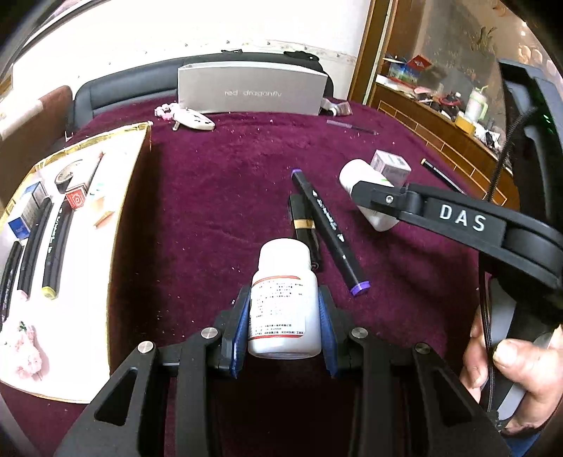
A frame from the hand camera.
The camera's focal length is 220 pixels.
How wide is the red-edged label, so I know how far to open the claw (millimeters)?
Around 24 mm.
